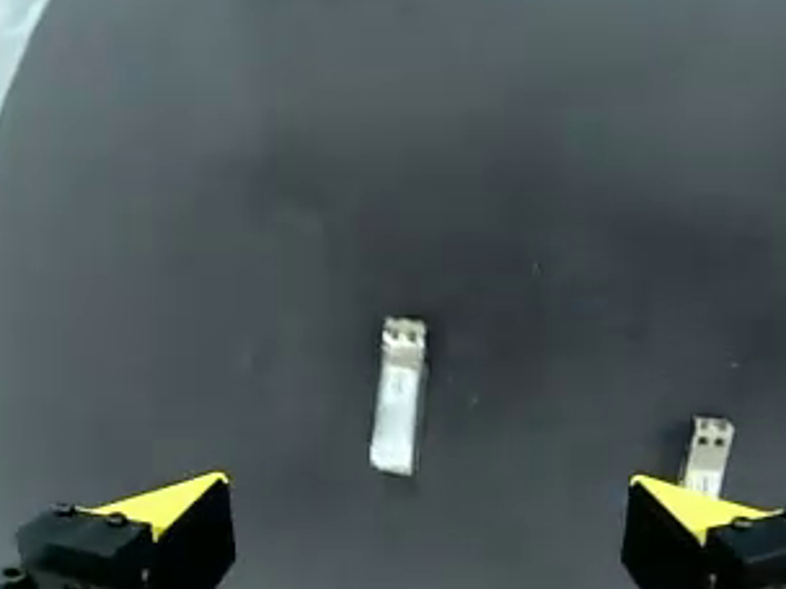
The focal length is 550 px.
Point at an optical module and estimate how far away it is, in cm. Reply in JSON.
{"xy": [399, 399], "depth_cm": 19.1}
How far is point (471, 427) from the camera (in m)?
0.192
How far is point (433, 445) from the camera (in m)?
0.194
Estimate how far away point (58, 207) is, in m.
0.268
